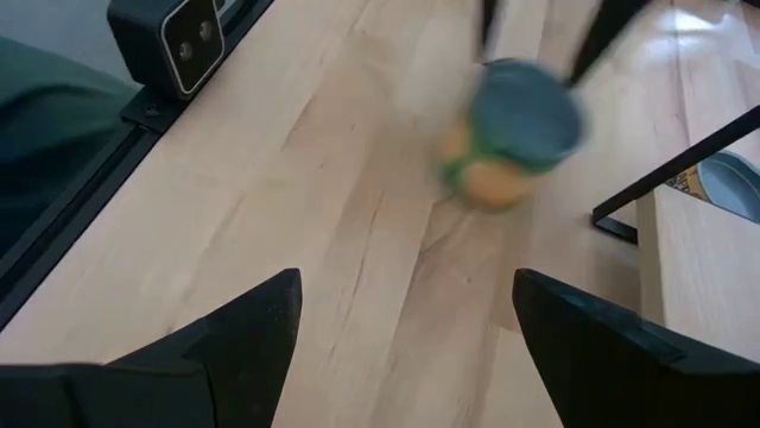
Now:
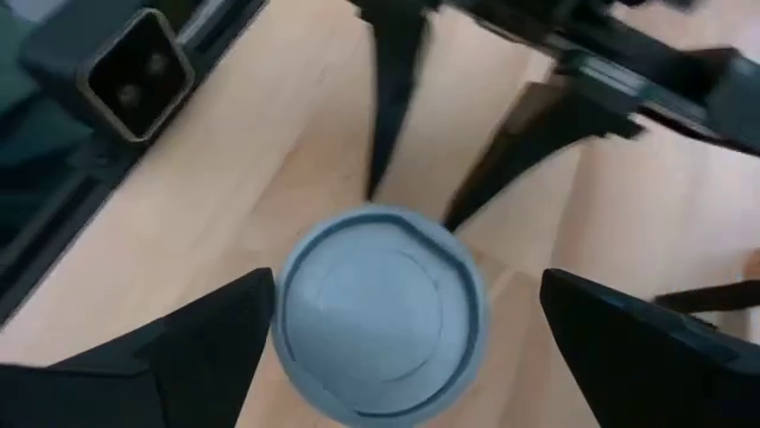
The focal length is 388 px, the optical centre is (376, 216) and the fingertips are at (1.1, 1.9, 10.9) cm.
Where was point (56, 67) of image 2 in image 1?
[140, 18]
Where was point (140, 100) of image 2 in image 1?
[191, 58]
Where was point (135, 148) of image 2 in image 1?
[181, 102]
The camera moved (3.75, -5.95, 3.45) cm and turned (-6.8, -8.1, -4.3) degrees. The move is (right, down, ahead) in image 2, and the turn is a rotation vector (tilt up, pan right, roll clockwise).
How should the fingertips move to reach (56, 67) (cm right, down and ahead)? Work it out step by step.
In image 1: (140, 18)
Lens distortion: small
Without the rotation = (140, 18) rotated by (6.8, 8.1, 4.3) degrees = (213, -43)
Shift in x = 213 - 56 = 157 px
Pixels from centre = 213 - 376 = -163 px
Depth = (focal length × move right - pixels from centre × move ahead) / shift = (388 × 3.75 - (-163) × 3.45) / 157 = (1455 - (-562.35)) / 157 = 2017.35 / 157 = 12.8 cm
Right of the camera ≈ -10.7 cm
Down from the camera ≈ -5.0 cm
Offset = (right, down, depth) - fingertips = (-10.7, -5.0, 12.8) - (1.1, 1.9, 10.9) = (-11.8, -6.9, 1.9) cm
Between the fingers? no
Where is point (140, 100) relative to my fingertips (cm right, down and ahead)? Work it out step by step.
In image 1: (191, 58)
Lens distortion: small
Without the rotation = (191, 58) rotated by (6.8, 8.1, 4.3) degrees = (260, 0)
Shift in x = 260 - 140 = 120 px
Pixels from centre = 260 - 376 = -116 px
Depth = (focal length × move right - pixels from centre × move ahead) / shift = (388 × 3.75 - (-116) × 3.45) / 120 = (1455 - (-400.2)) / 120 = 1855.2 / 120 = 15.5 cm
Right of the camera = (x - centre x) × depth / focal length = (140 - 376) × 15.5 / 388 = -9.4 cm
Down from the camera = (y - centre y) × depth / focal length = (100 - 216) × 15.5 / 388 = -4.6 cm
Offset = (right, down, depth) - fingertips = (-9.4, -4.6, 15.5) - (1.1, 1.9, 10.9) = (-10.5, -6.5, 4.6) cm
Between the fingers? no
